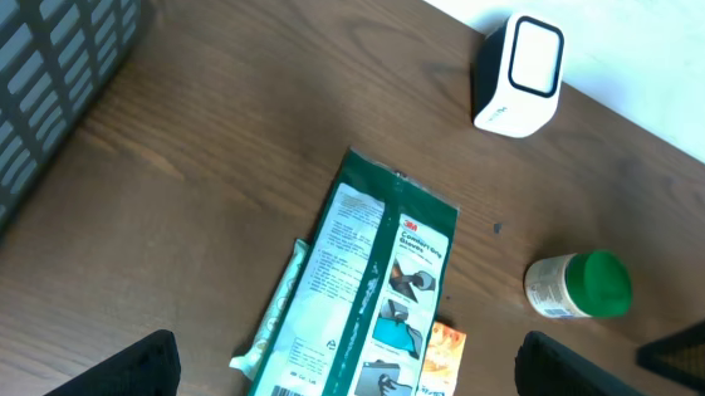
<question>What's the camera depth reading for the spot at pixel 539,353?</question>
<answer>8.6 centimeters</answer>
<question>Which is further into the scene, the spot at pixel 507,127 or the spot at pixel 566,270?</question>
<answer>The spot at pixel 507,127</answer>
<question>Estimate, in the real 3D scene, the distance from the spot at pixel 507,127 to the spot at pixel 539,353.</question>
<answer>46.7 centimeters</answer>
<question>Need depth of the spot at pixel 243,98 from the camera.</question>
<answer>41.3 centimeters</answer>
<question>Tell me the distance from the viewpoint to the spot at pixel 393,372.</question>
<answer>34.3 centimeters</answer>
<question>Length of the straight line joining the spot at pixel 566,270 and the spot at pixel 393,372?</question>
<answer>21.4 centimeters</answer>
<question>Tell me: the spot at pixel 96,385 or the spot at pixel 334,127, which is nearer the camera?</question>
<answer>The spot at pixel 96,385</answer>
